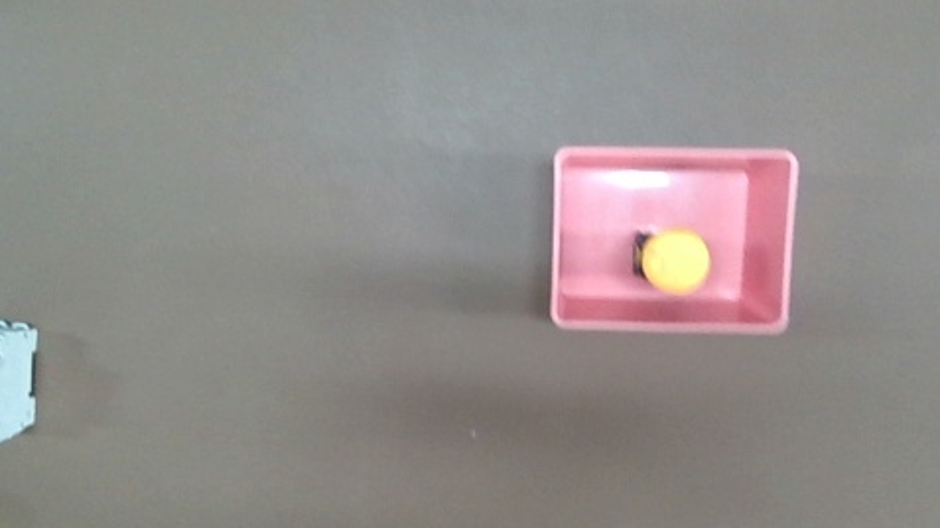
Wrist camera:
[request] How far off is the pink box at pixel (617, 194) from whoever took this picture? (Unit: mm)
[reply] 529 millimeters.
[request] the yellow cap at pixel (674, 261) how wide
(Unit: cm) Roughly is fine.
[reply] 4 centimeters.
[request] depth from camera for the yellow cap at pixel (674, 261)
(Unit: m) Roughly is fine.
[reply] 0.45 meters.
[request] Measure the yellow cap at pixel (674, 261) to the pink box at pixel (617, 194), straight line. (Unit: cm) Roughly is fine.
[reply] 10 centimeters.
